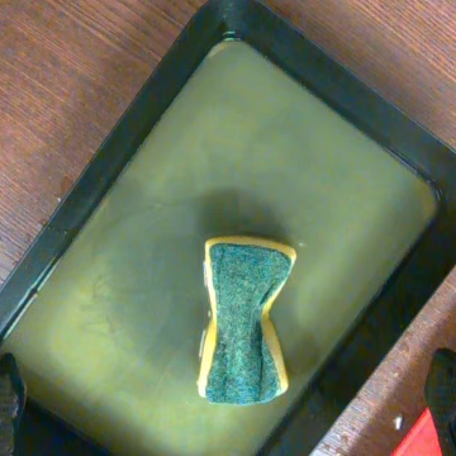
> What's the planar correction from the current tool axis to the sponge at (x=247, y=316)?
0.4 in to the right; 2.8 in down.
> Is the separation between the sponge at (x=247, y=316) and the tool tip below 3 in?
No.
